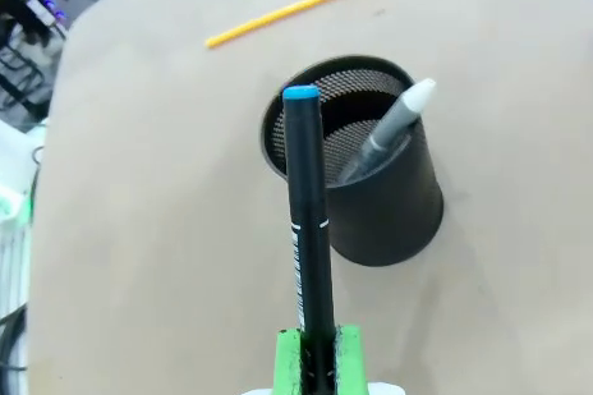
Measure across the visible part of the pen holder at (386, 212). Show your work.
Real size ≈ 12.1 cm
Edges: (324, 62), (376, 264)
Size in the image = √((376 - 324)² + (264 - 62)²) = 209 px
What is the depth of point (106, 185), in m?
0.404
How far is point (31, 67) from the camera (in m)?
2.287
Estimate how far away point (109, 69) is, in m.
0.492
